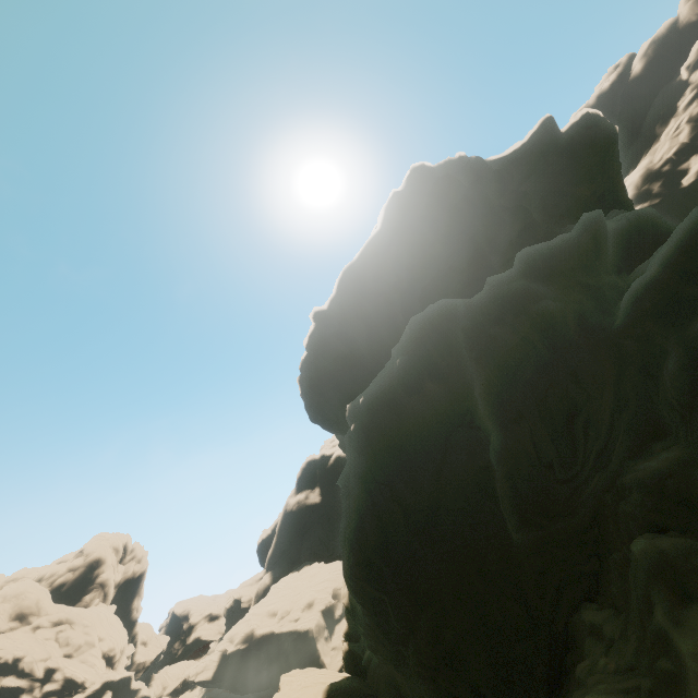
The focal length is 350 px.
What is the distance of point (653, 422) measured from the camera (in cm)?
1488

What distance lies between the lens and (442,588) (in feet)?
49.6

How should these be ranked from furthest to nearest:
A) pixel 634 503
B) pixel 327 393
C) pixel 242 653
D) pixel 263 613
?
pixel 263 613 → pixel 242 653 → pixel 327 393 → pixel 634 503

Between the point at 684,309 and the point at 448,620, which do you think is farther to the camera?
the point at 448,620

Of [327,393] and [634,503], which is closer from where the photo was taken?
[634,503]

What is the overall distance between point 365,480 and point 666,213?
77556mm

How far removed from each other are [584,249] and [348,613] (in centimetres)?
3899

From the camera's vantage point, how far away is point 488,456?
1633 centimetres

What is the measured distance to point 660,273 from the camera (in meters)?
12.8

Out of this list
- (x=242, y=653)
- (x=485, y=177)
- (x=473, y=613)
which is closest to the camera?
(x=473, y=613)

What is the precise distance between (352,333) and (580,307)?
1152 inches

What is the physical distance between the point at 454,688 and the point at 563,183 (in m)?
44.9

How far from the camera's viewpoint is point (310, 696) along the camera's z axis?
25.7 metres

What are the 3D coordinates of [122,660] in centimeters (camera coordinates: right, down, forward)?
(-4535, 6240, 6994)

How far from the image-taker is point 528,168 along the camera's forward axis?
3872 centimetres

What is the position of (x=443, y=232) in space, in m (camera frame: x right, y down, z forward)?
(9.59, -11.80, 35.47)

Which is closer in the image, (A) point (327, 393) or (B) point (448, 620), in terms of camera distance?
(B) point (448, 620)

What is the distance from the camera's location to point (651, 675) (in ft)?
27.5

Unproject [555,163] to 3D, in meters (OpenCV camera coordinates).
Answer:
(23.21, -20.88, 39.19)

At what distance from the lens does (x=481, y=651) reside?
1411cm

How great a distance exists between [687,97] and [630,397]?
85.3 metres

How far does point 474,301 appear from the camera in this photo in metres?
17.3

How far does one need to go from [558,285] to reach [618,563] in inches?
471
